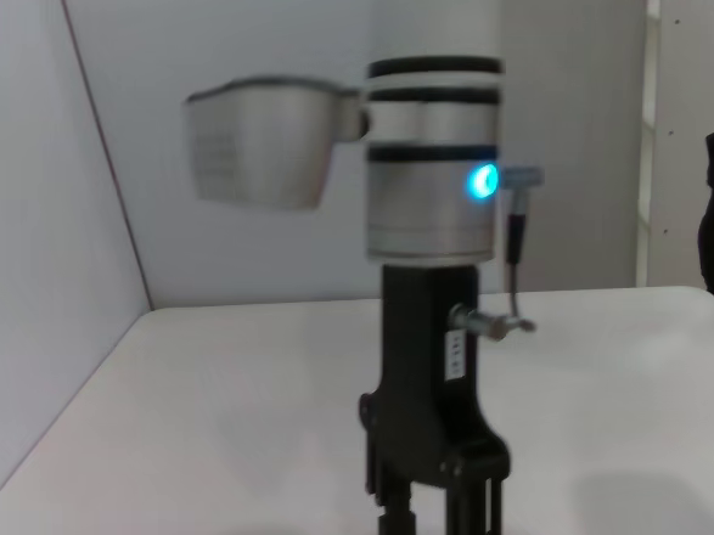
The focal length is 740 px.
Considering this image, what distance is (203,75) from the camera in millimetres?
698

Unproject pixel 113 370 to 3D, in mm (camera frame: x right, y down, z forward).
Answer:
(-240, 101, 730)

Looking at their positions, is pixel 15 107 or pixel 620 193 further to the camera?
pixel 620 193

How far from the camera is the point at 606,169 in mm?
1701

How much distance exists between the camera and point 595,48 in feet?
5.173

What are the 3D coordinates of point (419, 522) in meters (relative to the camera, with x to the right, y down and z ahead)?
(0.042, 0.172, 0.505)

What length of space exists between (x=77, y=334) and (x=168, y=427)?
5.50 inches

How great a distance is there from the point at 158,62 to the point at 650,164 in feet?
4.272

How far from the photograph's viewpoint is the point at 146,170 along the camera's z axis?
752 mm

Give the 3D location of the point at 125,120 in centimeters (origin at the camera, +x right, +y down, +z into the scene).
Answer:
(-22.8, -14.5, 72.8)

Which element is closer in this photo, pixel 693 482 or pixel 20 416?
pixel 693 482

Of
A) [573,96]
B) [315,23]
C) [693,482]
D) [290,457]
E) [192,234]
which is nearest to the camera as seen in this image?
[693,482]

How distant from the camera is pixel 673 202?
170.5 cm

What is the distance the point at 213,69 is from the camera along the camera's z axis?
2.277ft

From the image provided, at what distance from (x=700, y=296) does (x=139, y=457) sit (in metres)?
0.525

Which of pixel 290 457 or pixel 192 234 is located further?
pixel 192 234

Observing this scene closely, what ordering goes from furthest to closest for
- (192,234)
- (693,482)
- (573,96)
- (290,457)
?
1. (573,96)
2. (192,234)
3. (290,457)
4. (693,482)

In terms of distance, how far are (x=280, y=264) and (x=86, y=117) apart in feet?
0.790

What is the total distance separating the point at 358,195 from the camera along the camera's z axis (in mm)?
743

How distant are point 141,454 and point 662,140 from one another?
140.3 cm

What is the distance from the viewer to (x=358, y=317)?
758 millimetres

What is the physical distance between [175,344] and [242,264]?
110 millimetres

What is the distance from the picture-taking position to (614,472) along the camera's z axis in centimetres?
52.2
